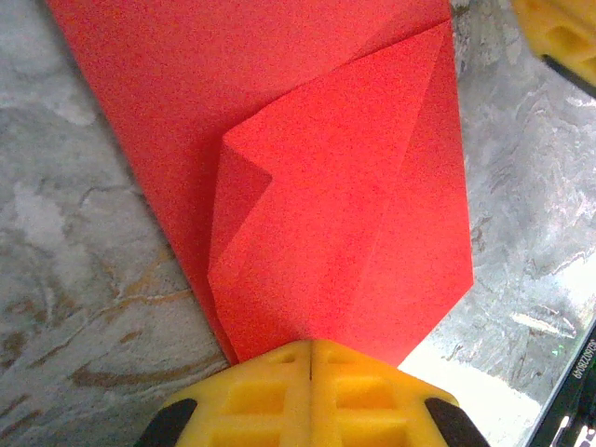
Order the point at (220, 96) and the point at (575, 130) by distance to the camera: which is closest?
The point at (220, 96)
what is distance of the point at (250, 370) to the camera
7.4 centimeters
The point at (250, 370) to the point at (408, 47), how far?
8.7 centimeters
